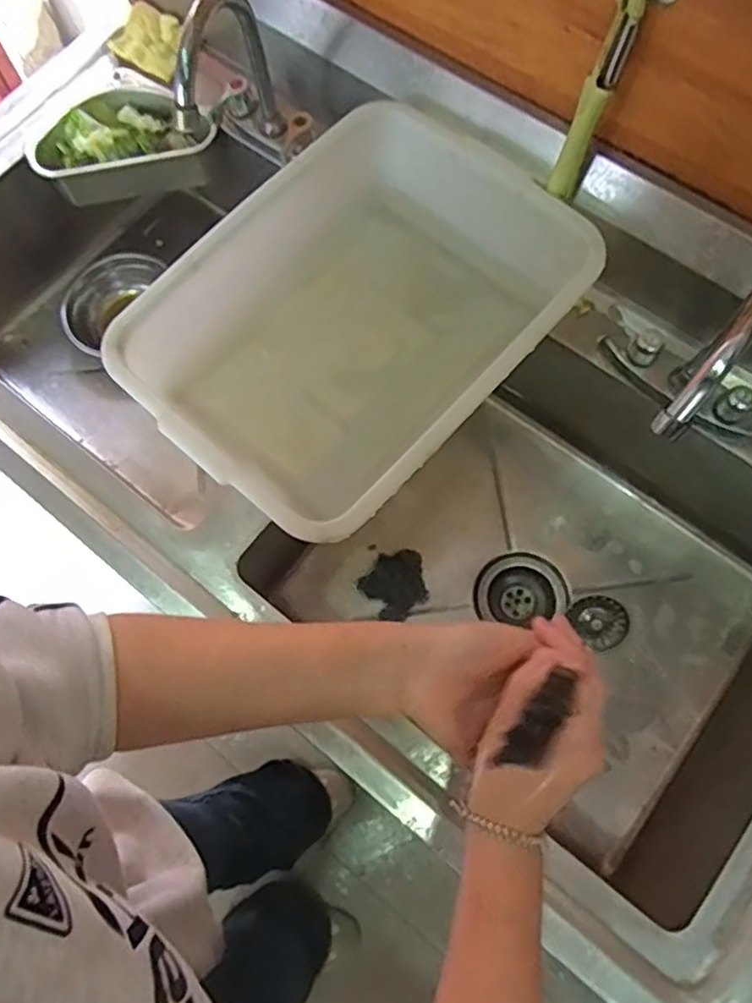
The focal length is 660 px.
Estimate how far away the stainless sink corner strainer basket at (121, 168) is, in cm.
84.0
